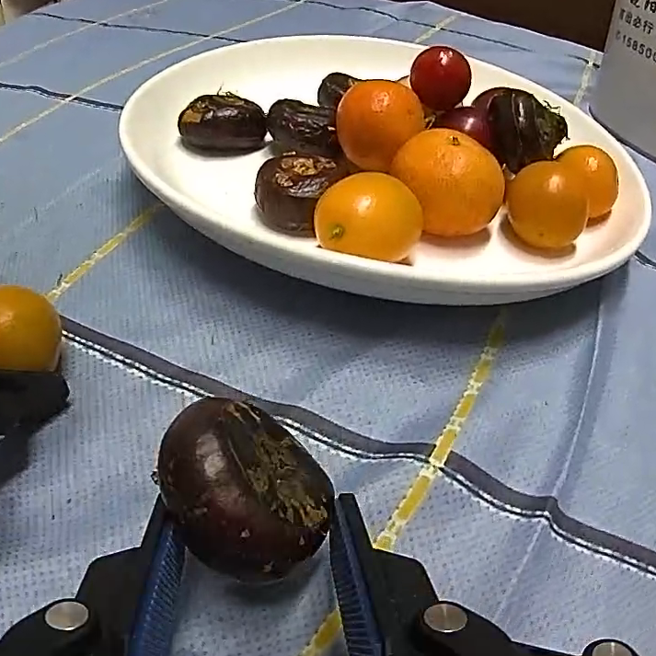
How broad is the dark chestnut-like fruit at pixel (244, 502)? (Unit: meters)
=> 0.038 meters.
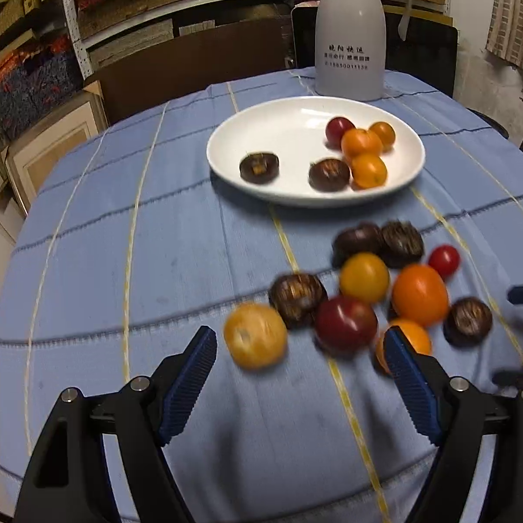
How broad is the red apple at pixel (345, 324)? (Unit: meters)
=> 0.040 meters.
